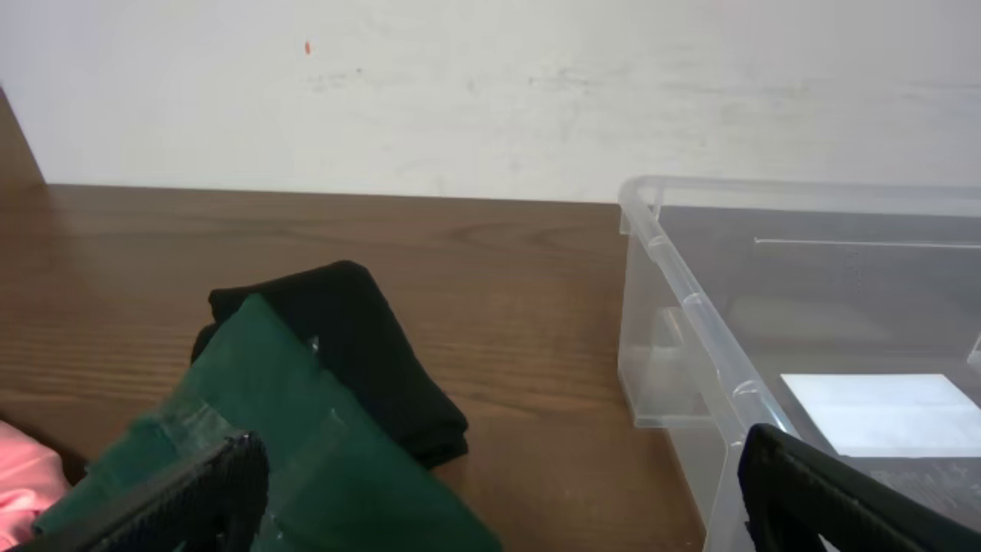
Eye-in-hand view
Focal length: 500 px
> Along the direction of approach, how far does the green garment near [307, 459] lie ahead of the tips?
A: 8.9 cm
B: 17.6 cm
A
> Does the green garment near [307, 459] appear on the right-hand side relative to the gripper?
A: No
B: Yes
A
> In this wrist-cam shot, should you move up or down to point straight at the green garment near [307, 459]?
A: down
B: up
A
